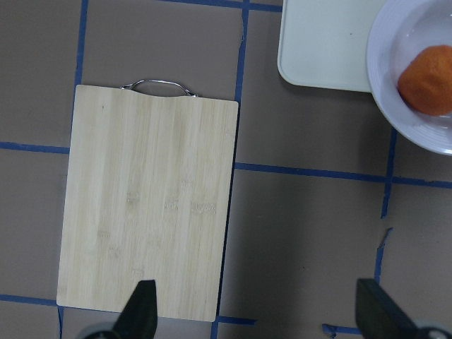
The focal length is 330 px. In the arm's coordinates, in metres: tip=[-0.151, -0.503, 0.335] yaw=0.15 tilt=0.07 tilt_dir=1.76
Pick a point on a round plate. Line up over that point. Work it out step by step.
Round plate: at (410, 26)
Where the gripper would land: (237, 200)
Error right in the image ≈ 0.219 m
Error up in the image ≈ 0.230 m
Image right, in the arm's axes = (cos(yaw), sin(yaw)) = (cos(0.15), sin(0.15)) = (0.989, 0.149)
Image up, in the arm's axes = (-sin(yaw), cos(yaw)) = (-0.149, 0.989)
Move = error right · image right + error up · image up = 0.219 · (0.989, 0.149) + 0.230 · (-0.149, 0.989) = (0.182, 0.260) m
Goal = tip + move = (-0.151, -0.503) + (0.182, 0.260) = (0.031, -0.243) m
Length of the move = √(0.182² + 0.260²) = 0.317 m
Lined up before the move (within 0.02 m)? 0.317 ≥ 0.02, so no
